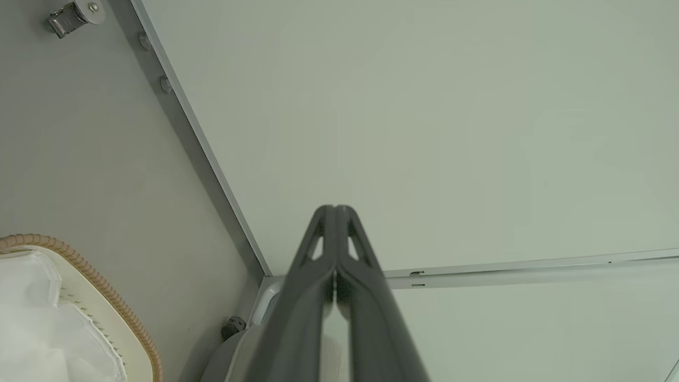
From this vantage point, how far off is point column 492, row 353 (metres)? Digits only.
1.047
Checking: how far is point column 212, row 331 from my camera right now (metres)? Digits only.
0.779
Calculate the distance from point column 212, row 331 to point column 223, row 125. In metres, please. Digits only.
0.473
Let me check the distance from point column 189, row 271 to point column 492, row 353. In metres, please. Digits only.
0.914
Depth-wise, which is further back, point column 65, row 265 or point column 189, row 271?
point column 189, row 271
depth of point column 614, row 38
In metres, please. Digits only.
0.526
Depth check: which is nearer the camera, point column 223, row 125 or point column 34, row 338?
point column 34, row 338
